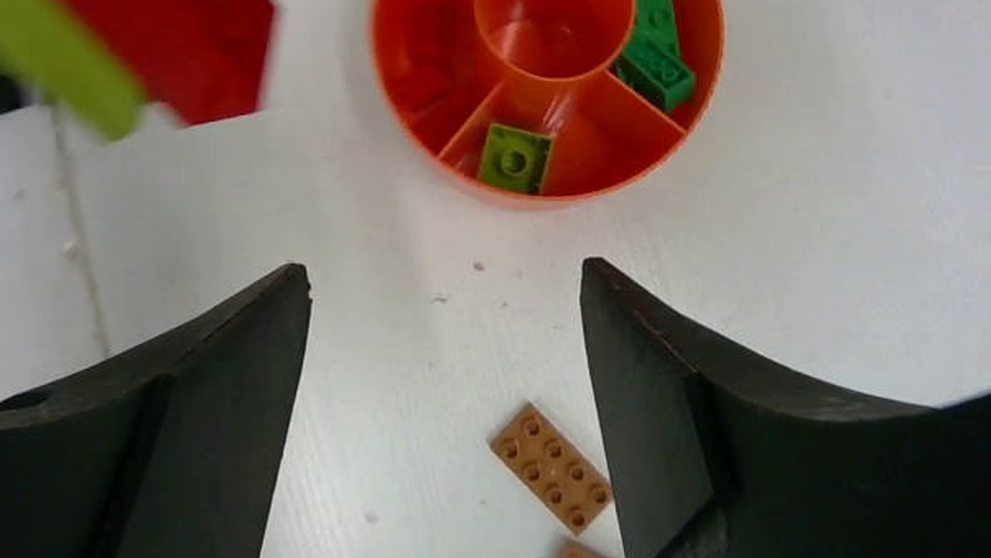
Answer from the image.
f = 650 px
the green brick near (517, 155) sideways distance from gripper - right: 3cm
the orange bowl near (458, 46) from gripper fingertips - 20cm
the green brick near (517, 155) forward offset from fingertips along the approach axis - 13cm
